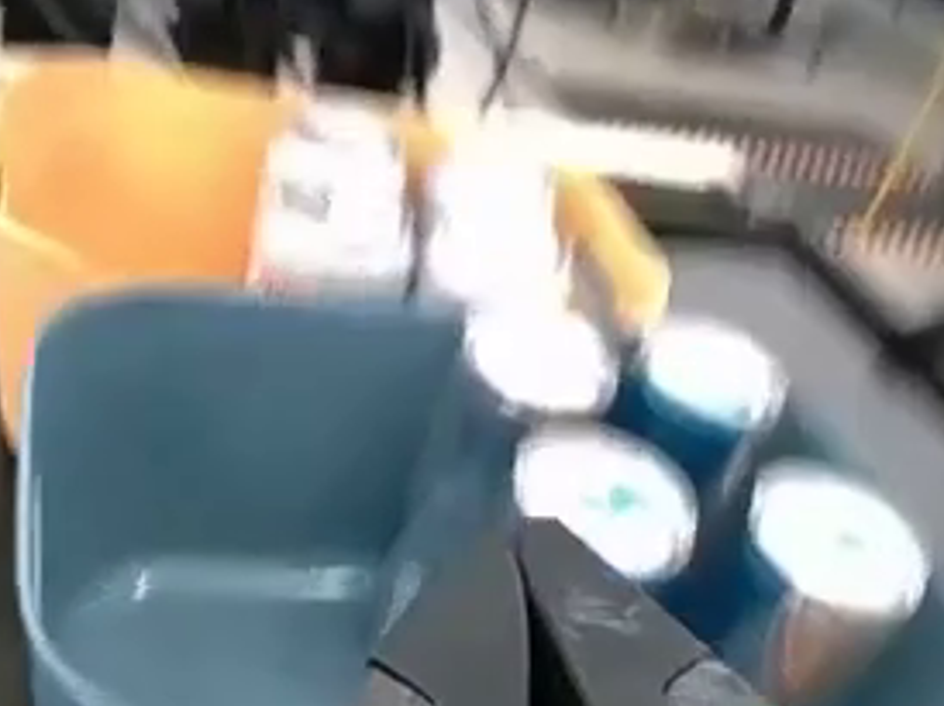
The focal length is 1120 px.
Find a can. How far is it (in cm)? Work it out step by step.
Location: (597, 483)
Opposite edges: (523, 442), (691, 545)
Apparent size = sqrt((691 - 523)^2 + (545 - 442)^2) = 197 px
Real size: about 5.8 cm
Distance from the camera = focal length * real size / apparent size = 1120 * 5.8 / 197 = 33.0 cm
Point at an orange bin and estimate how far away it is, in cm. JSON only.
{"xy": [170, 125], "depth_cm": 50.7}
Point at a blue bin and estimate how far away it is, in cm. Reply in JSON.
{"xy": [232, 411], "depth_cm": 39.4}
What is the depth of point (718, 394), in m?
0.377
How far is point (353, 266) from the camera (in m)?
0.440
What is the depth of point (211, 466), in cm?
40.3
